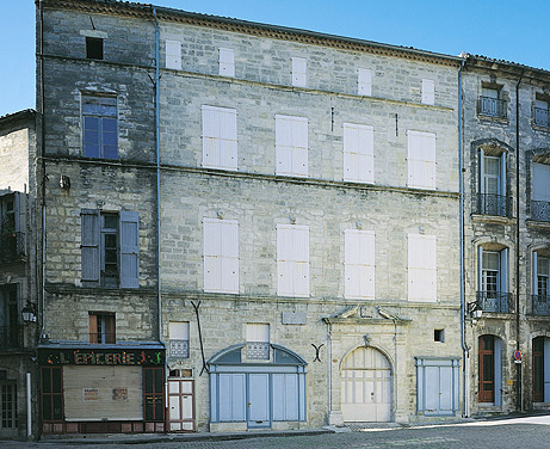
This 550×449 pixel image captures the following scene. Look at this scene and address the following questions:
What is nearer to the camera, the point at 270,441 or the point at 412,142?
the point at 270,441

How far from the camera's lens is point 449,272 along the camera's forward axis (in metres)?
28.4

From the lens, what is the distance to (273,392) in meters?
25.5

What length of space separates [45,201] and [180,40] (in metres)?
6.54

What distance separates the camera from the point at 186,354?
81.2 ft

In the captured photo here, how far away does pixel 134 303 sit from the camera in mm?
24377

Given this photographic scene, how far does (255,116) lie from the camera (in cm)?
2630

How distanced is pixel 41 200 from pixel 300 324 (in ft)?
28.8

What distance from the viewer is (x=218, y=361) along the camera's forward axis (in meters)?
24.9

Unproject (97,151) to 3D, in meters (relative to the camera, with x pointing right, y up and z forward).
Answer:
(-5.33, 2.20, 24.65)

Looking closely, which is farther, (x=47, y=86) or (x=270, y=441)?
(x=47, y=86)

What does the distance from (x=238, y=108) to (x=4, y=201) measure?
26.2ft

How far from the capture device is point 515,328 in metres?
29.1

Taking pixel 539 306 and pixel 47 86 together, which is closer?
pixel 47 86

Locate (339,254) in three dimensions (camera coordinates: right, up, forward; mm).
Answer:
(2107, -992, 26866)

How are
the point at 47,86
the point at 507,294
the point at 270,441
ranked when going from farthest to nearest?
the point at 507,294 → the point at 47,86 → the point at 270,441

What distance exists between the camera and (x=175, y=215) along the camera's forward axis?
2501 centimetres

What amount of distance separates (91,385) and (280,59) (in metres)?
11.8

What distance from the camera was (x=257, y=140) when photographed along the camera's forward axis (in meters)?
26.2

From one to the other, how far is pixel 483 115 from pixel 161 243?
12.8m

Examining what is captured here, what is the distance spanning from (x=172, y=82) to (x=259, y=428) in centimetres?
1089

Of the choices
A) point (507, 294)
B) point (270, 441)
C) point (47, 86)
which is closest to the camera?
point (270, 441)

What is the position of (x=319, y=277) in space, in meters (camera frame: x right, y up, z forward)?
(1.42, -1.71, 26.51)
